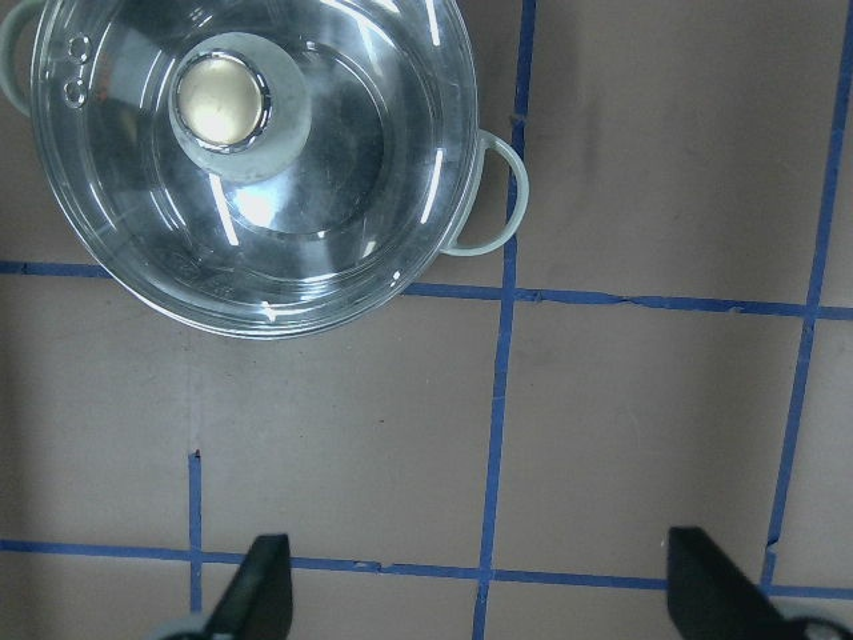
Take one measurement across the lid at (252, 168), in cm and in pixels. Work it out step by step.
Actual size ~ 23.6 cm
Endpoints: (47, 168), (476, 168)
Size in the image = 476 - 47 = 429 px
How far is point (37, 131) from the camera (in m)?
0.33
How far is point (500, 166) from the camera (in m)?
0.46
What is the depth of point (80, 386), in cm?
49.7
